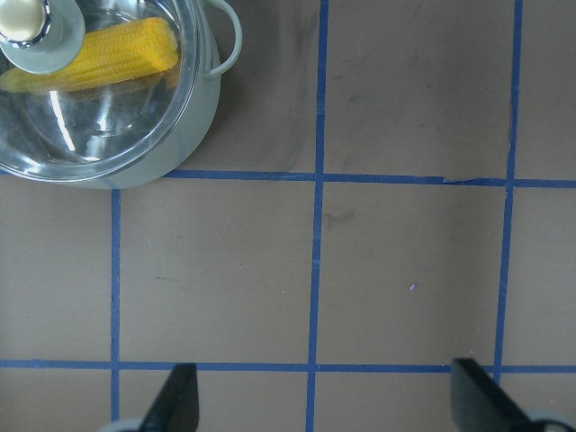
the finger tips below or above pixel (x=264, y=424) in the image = Above
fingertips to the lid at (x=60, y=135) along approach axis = 28 cm
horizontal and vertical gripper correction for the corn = Left by 16 cm, then up by 19 cm
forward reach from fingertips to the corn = 26 cm
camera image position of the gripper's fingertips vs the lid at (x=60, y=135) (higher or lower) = Lower
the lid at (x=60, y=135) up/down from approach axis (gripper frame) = Up by 12 cm
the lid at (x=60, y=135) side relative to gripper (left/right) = Left
